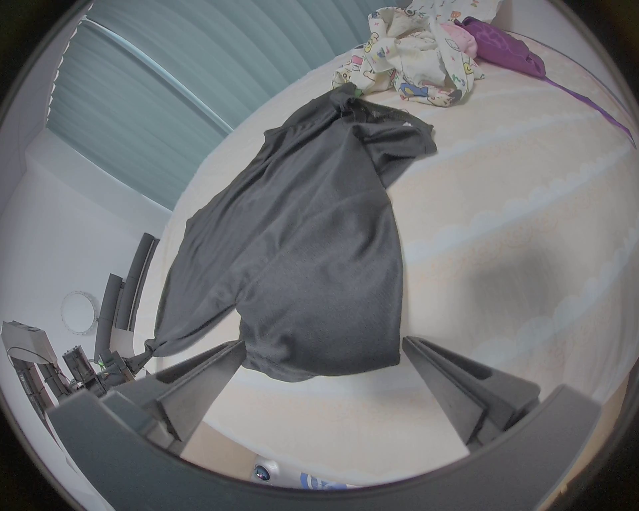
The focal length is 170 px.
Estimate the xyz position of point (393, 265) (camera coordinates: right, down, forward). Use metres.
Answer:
(0.048, 0.007, 0.106)

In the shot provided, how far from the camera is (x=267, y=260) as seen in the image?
166mm

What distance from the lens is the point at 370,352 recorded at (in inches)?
3.50

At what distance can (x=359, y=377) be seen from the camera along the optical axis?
9.4 cm

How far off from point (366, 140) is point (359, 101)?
65mm

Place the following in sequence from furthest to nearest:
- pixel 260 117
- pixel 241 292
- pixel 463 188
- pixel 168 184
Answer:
pixel 168 184 > pixel 260 117 > pixel 241 292 > pixel 463 188

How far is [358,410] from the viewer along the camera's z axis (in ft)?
0.28

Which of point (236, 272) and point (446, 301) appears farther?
point (236, 272)

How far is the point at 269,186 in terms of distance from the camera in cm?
23.9

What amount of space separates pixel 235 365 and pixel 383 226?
0.13 m

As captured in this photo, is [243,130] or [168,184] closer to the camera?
[243,130]

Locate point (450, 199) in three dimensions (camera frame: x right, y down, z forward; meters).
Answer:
(0.099, -0.043, 0.106)

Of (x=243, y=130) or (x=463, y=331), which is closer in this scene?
(x=463, y=331)

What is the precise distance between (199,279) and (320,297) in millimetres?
235

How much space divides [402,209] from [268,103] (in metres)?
1.09

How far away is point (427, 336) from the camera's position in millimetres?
85

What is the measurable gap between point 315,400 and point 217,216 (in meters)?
0.34

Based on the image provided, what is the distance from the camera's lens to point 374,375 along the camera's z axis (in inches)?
3.56

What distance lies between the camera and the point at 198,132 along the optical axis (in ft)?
3.86

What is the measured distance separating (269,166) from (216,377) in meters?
0.28

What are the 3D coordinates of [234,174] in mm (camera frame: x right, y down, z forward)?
(-217, -208, 391)

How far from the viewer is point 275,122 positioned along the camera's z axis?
1.405 feet

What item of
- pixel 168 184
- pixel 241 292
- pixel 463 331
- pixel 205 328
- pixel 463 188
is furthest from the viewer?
pixel 168 184
